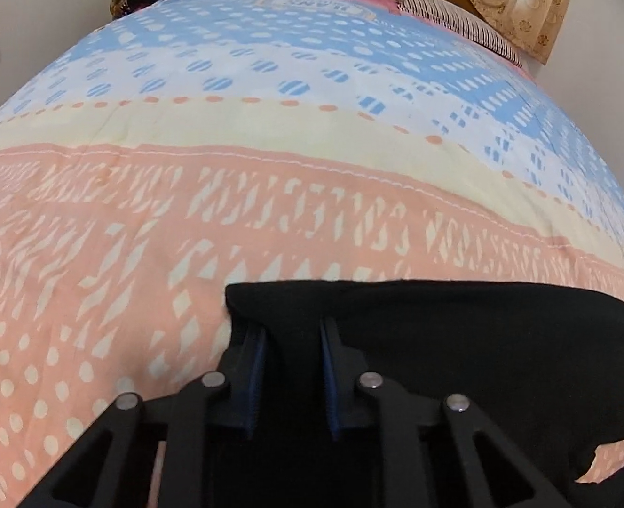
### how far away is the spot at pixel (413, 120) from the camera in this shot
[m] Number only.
0.243

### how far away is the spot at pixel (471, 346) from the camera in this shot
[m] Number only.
0.128

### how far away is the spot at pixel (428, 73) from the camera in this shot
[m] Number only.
0.353

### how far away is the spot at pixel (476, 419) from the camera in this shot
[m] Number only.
0.060

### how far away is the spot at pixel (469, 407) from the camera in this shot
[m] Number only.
0.065

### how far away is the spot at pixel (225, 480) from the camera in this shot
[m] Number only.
0.077

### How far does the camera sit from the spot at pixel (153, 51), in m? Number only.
0.268

